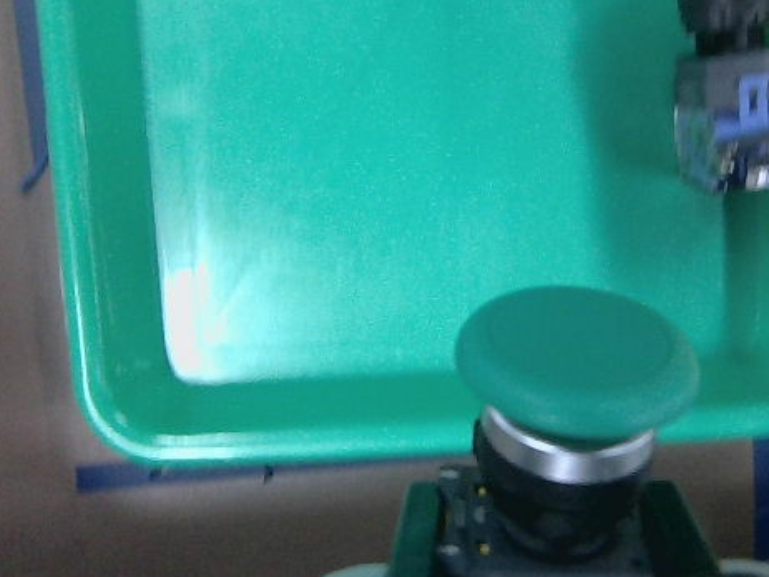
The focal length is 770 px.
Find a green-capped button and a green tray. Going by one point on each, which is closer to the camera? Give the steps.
Green-capped button: pixel (582, 364), depth: about 12.8 cm
Green tray: pixel (359, 87), depth: about 26.2 cm
Comparison: 12.8 < 26.2
Closer: green-capped button
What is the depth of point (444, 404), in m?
0.258
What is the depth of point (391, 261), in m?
0.268
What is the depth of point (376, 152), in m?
0.265
